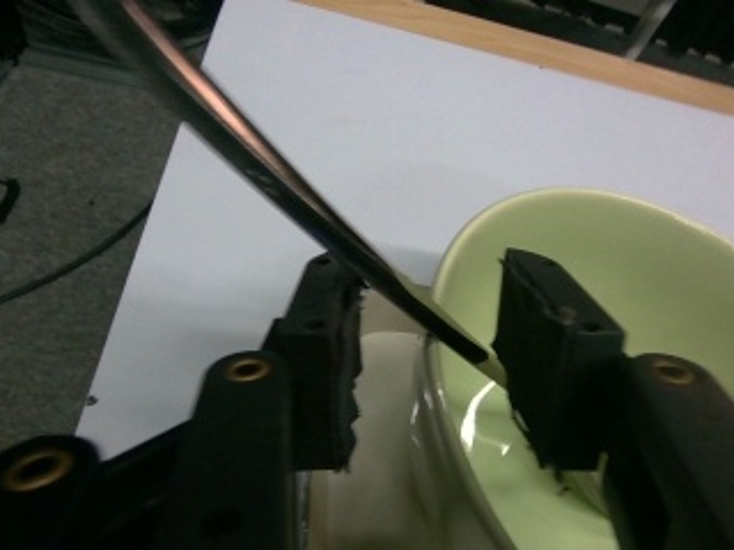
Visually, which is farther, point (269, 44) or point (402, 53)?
point (402, 53)

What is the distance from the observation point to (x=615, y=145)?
28.6cm

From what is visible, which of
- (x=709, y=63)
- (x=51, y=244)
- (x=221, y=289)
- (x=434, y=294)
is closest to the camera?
(x=434, y=294)

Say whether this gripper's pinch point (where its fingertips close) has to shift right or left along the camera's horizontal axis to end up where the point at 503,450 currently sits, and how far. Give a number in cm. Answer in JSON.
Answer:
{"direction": "right", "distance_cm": 2.6}

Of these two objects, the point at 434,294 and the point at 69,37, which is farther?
the point at 69,37

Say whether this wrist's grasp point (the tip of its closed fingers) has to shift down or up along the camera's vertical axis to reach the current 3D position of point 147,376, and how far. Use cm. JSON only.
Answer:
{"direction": "down", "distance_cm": 2.1}

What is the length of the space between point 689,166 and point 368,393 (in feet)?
0.852

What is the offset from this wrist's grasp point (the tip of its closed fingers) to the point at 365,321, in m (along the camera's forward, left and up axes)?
(0.054, 0.014, -0.008)

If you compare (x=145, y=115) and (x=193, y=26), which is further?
(x=193, y=26)

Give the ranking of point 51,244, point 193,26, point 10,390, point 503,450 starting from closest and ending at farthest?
point 503,450 < point 10,390 < point 51,244 < point 193,26

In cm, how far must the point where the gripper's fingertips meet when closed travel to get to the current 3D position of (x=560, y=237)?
5.2

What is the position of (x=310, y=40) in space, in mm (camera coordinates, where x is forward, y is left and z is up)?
(272, 30, 128)

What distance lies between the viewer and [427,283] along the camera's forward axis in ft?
0.620

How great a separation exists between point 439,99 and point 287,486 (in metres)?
0.251

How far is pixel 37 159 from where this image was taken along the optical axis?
0.940 meters

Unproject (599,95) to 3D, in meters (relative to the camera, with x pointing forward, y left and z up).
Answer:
(0.320, -0.153, 0.118)

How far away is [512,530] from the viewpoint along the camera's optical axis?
5.13 inches

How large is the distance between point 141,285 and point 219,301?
0.024m

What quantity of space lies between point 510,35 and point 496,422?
0.333m

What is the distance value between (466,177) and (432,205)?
0.030m

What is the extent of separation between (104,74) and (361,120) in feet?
3.621

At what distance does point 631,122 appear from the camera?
308 millimetres

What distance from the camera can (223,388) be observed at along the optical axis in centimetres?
6.7

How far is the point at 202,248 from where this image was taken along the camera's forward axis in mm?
174

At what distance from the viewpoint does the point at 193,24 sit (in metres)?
1.245

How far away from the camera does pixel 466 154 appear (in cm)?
24.5

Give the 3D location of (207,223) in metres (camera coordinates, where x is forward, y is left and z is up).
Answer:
(0.180, 0.057, 0.018)
